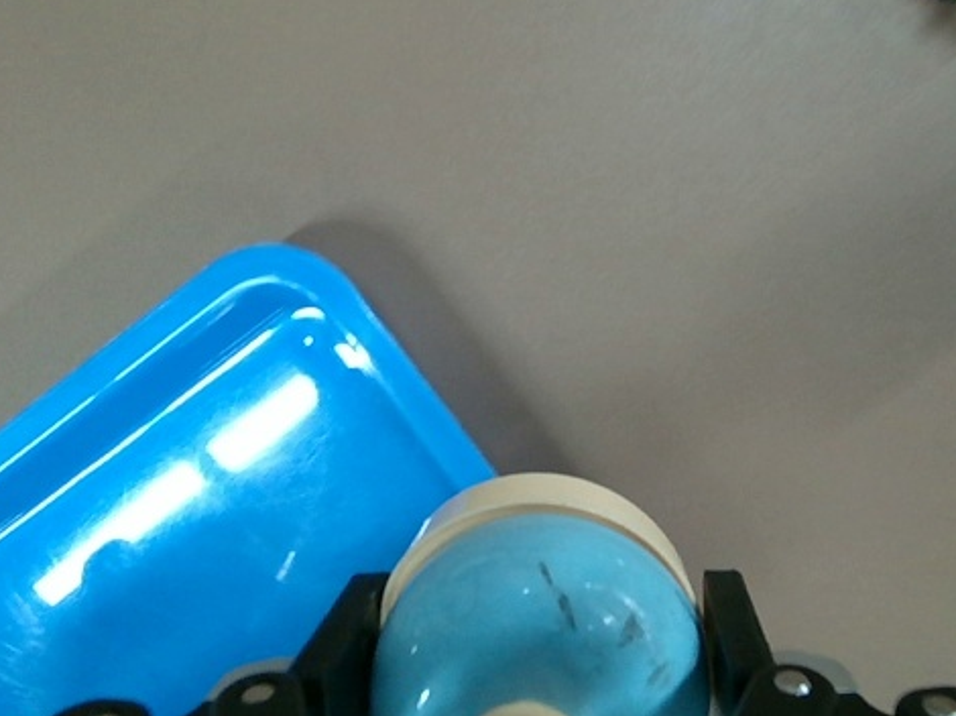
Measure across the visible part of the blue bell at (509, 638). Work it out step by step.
Physical size ≈ 5.4 cm
Edges: (379, 638), (700, 638)
Apparent size = 700 - 379 = 321 px
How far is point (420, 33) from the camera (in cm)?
28.8
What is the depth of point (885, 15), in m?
0.281
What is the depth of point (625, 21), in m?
0.285
